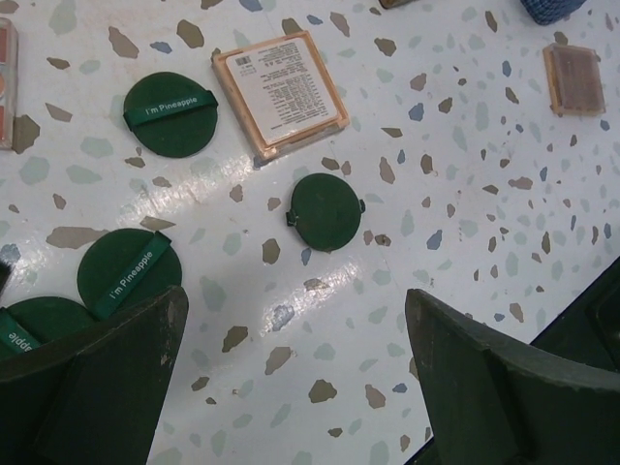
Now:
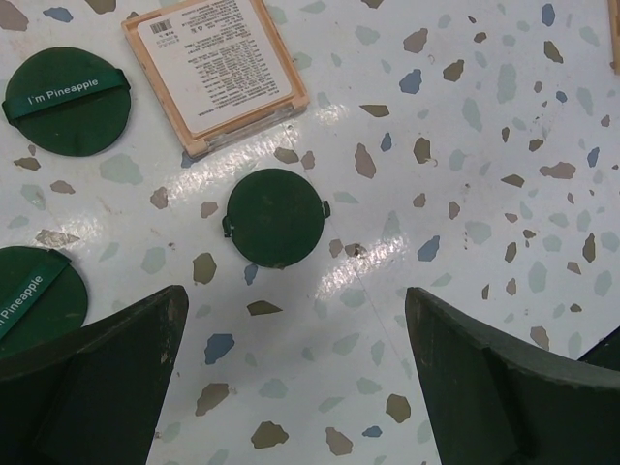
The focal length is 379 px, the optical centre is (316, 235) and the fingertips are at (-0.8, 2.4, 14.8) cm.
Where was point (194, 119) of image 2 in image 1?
[268, 132]
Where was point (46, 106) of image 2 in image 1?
[159, 116]
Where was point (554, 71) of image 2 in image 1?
[513, 109]
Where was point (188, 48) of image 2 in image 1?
[263, 78]
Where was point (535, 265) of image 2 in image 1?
[509, 255]
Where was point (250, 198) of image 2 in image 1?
[307, 194]
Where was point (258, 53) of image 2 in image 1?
[313, 84]
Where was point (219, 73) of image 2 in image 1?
[285, 97]
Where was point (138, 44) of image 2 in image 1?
[226, 72]
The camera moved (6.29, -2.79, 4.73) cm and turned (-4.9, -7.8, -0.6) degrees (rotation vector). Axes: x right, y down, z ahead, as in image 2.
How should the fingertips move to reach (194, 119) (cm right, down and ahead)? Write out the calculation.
Same point in image 1: (268, 132)
Lens distortion: small
Without the rotation = (268, 132) rotated by (4.9, 7.8, 0.6) degrees = (321, 97)
Shift in x = 321 − 194 = 127 px
Pixels from centre = 321 − 316 = 5 px
Depth = (focal length × move right − pixels from centre × move ahead) / shift = (379 × 6.29 − 5 × 4.73) / 127 = (2383.91 − 23.65) / 127 = 2360.26 / 127 = 18.6 cm
Right of the camera = (x − centre x) × depth / focal length = (194 − 316) × 18.6 / 379 = -6.0 cm
Down from the camera = (y − centre y) × depth / focal length = (119 − 235) × 18.6 / 379 = -5.7 cm
Offset = (right, down, depth) − fingertips = (-6.0, -5.7, 18.6) − (-0.8, 2.4, 14.8) = (-5.2, -8.1, 3.8) cm
Would closing now pinch that exact spot? no
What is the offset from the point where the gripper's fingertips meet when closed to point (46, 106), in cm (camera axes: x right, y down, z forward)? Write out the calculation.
Same point in image 1: (159, 116)
Lens distortion: small
Without the rotation = (159, 116) rotated by (4.9, 7.8, 0.6) degrees = (214, 84)
Shift in x = 214 − 46 = 168 px
Pixels from centre = 214 − 316 = -102 px
Depth = (focal length × move right − pixels from centre × move ahead) / shift = (379 × 6.29 − (-102) × 4.73) / 168 = (2383.91 − (-482.46)) / 168 = 2866.37 / 168 = 17.1 cm
Right of the camera ≈ -12.4 cm
Down from the camera ≈ -5.9 cm
Offset = (right, down, depth) − fingertips = (-12.4, -5.9, 17.1) − (-0.8, 2.4, 14.8) = (-11.6, -8.3, 2.3) cm
Would closing now pinch that exact spot? no
